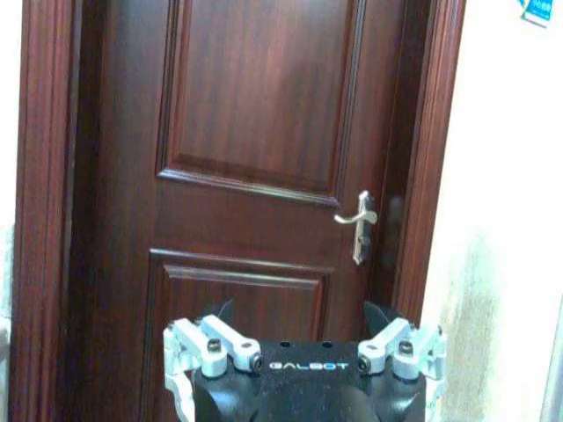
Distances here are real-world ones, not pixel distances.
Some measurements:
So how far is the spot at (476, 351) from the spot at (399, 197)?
~39.8 cm

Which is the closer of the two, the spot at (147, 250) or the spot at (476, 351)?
the spot at (147, 250)

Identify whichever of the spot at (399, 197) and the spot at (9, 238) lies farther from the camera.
the spot at (399, 197)

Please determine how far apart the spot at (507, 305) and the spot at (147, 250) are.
~93.8 cm

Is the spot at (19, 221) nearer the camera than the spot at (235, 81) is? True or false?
true

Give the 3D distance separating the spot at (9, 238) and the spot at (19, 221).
~7.2 cm

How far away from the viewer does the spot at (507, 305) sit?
~78.1 cm

